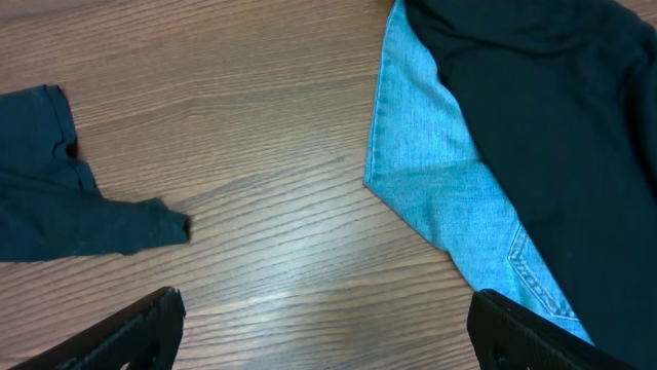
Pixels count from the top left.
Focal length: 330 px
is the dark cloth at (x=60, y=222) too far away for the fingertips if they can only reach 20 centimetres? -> yep
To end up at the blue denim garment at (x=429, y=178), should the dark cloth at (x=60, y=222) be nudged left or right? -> right
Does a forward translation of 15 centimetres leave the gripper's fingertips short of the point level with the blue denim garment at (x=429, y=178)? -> yep
